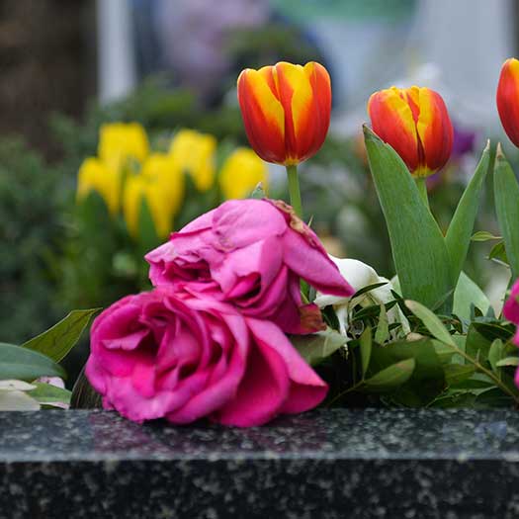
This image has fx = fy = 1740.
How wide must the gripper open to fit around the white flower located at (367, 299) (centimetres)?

5.4 cm

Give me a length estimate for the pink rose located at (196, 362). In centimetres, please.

12.3 cm

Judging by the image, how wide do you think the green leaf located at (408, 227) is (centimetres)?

4.6 cm

